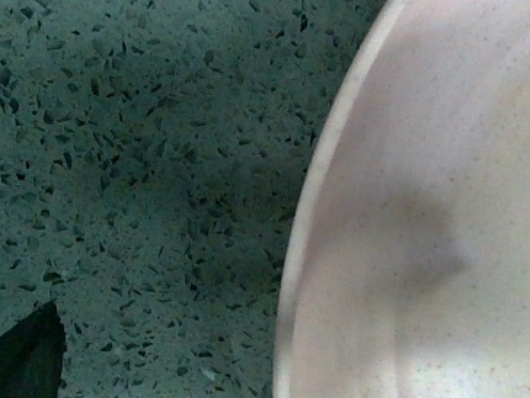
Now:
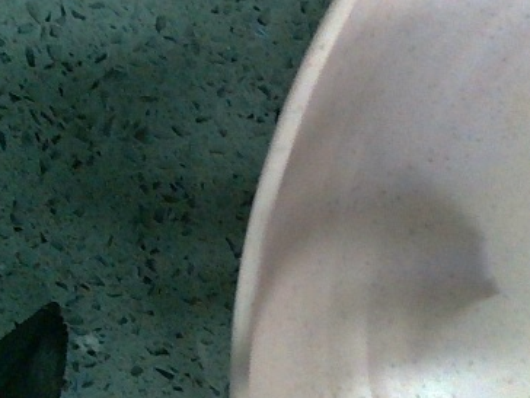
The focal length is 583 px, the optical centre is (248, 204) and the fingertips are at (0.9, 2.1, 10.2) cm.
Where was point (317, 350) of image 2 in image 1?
[348, 353]
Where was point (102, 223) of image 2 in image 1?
[154, 235]
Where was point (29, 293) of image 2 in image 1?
[88, 297]
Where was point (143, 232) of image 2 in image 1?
[190, 243]
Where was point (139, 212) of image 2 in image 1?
[187, 225]
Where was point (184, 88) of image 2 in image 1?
[228, 114]
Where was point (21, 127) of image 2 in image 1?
[84, 148]
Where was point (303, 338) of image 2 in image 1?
[337, 341]
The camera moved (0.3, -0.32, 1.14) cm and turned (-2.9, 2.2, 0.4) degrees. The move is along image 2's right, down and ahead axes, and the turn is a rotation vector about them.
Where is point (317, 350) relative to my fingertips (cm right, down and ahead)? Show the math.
Same point in image 1: (348, 353)
Lens distortion: small
Without the rotation = (348, 353) rotated by (2.9, -2.2, -0.4) degrees = (325, 321)
Disparity in y = 321 - 350 = -29 px
Pixels from centre = 321 - 204 = 117 px
Depth = (focal length × move down - pixels from centre × move ahead) / disparity = (583 × (-0.32) - 117 × 1.14) / (-29) = (-186.56 - 133.38) / (-29) = -319.94 / (-29) = 11.0 cm
Right of the camera = (x - centre x) × depth / focal length = (317 - 248) × 11.0 / 583 = 1.3 cm
Down from the camera = (y - centre y) × depth / focal length = (350 - 204) × 11.0 / 583 = 2.8 cm
From the fingertips = (right, down, depth) - fingertips = (1.3, 2.8, 11.0) - (0.9, 2.1, 10.2) = (0.4, 0.7, 0.8) cm
Between the fingers? yes
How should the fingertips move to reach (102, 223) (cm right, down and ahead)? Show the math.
Same point in image 1: (154, 235)
Lens distortion: small
Without the rotation = (154, 235) rotated by (2.9, -2.2, -0.4) degrees = (131, 206)
Disparity in x = 131 - 102 = 29 px
Pixels from centre = 131 - 248 = -117 px
Depth = (focal length × move right - pixels from centre × move ahead) / disparity = (583 × 0.3 - (-117) × 1.14) / 29 = (174.9 - (-133.38)) / 29 = 308.28 / 29 = 10.6 cm
Right of the camera = (x - centre x) × depth / focal length = (102 - 248) × 10.6 / 583 = -2.7 cm
Down from the camera = (y - centre y) × depth / focal length = (223 - 204) × 10.6 / 583 = 0.3 cm
From the fingertips = (right, down, depth) - fingertips = (-2.7, 0.3, 10.6) - (0.9, 2.1, 10.2) = (-3.6, -1.8, 0.4) cm
Between the fingers? maybe
